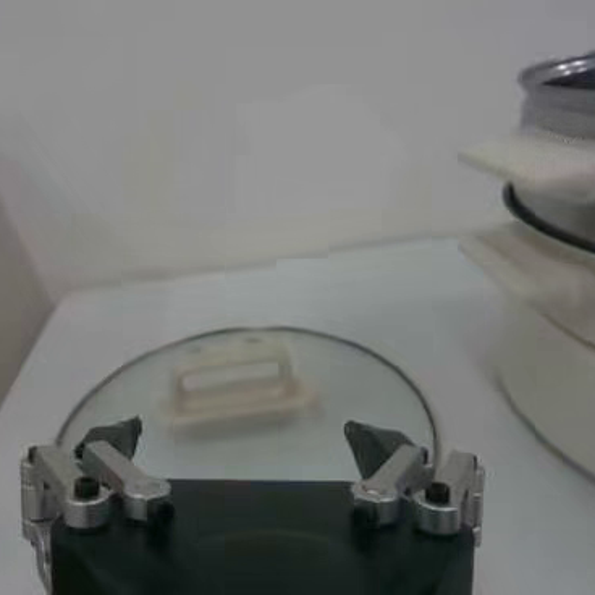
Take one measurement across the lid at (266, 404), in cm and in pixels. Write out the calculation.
True size ≈ 27.7 cm
Edge pixels: (80, 404), (426, 404)
Size in the image = 426 - 80 = 346 px
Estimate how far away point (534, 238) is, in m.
0.294
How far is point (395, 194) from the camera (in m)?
0.633
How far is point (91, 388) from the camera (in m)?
0.468
